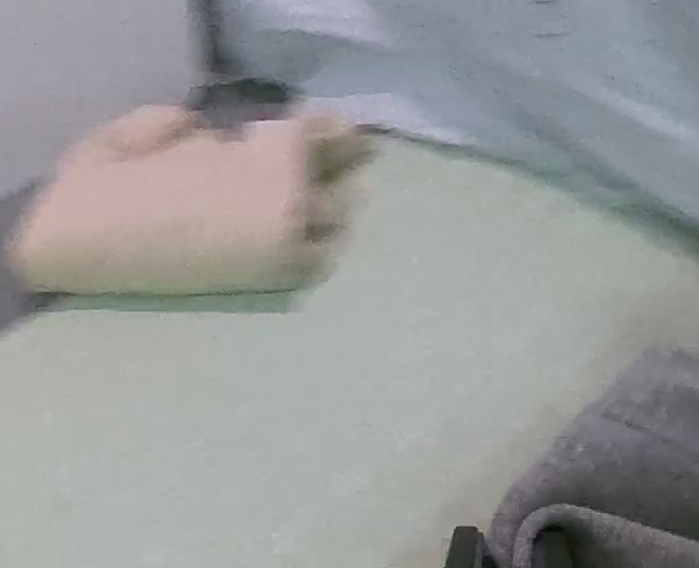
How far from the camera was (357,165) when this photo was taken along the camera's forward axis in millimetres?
639

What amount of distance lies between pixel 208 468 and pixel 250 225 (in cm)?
15.4

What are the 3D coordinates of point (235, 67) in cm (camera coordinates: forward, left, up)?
(78.7, 12.1, 22.0)

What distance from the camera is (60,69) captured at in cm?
65.6

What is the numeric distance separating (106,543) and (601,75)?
1.417 feet

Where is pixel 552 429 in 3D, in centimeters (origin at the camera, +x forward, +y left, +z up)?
(40.3, -10.6, -7.7)

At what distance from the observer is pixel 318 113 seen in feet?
2.108

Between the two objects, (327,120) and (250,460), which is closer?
(250,460)

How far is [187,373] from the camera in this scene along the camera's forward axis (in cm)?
44.6

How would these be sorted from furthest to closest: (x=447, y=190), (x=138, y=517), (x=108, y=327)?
(x=447, y=190) → (x=108, y=327) → (x=138, y=517)

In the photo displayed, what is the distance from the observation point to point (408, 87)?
67.9 cm

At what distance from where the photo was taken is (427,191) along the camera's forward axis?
60.2cm

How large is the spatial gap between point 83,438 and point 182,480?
2.65 inches

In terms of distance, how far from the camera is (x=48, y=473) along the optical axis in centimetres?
39.0

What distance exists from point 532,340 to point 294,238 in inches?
6.19

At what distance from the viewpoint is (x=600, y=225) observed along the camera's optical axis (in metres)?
0.564

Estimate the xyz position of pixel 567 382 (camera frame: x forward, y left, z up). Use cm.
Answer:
(43.2, -12.2, -5.5)

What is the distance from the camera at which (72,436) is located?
411 mm

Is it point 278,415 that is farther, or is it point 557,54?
point 557,54

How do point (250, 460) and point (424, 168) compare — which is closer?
point (250, 460)

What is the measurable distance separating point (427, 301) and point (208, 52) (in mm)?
419

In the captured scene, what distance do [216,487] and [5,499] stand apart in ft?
0.377

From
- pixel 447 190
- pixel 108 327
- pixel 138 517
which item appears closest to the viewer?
pixel 138 517
